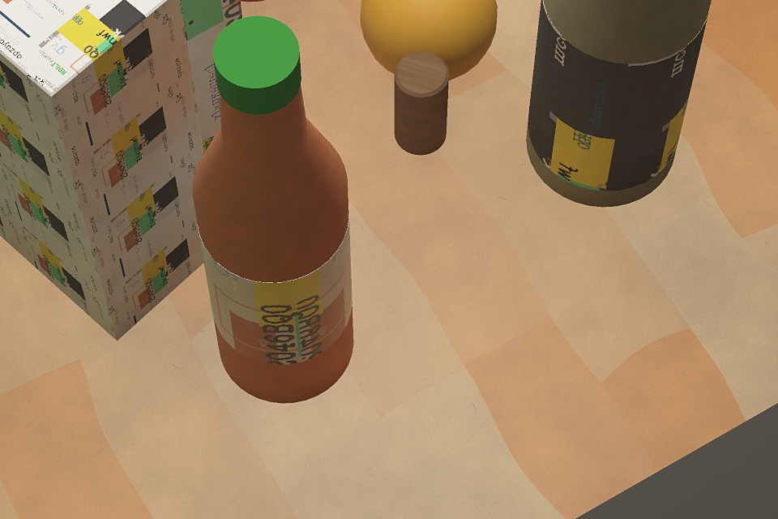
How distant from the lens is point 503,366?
91.5 centimetres

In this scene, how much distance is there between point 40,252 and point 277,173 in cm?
19.1

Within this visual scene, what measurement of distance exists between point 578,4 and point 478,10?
0.390 ft

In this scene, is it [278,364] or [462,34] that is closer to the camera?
[278,364]

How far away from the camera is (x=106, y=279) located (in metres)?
0.87

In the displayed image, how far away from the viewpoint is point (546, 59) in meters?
0.88

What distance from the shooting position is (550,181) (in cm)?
95.3

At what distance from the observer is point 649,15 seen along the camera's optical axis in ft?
2.71

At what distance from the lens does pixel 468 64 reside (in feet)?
3.14

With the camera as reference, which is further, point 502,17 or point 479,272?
point 502,17

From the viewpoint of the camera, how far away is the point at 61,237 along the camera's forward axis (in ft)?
2.85

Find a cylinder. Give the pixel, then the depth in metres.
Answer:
[421, 102], 0.924 metres

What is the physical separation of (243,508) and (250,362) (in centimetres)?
6.3

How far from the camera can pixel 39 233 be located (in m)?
0.89

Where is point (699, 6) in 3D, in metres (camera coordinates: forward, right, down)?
(0.835, 0.125, -0.102)

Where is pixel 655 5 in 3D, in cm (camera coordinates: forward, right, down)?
(82.3, 10.6, -10.1)

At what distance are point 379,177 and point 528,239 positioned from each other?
7.6 cm

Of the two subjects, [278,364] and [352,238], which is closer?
[278,364]
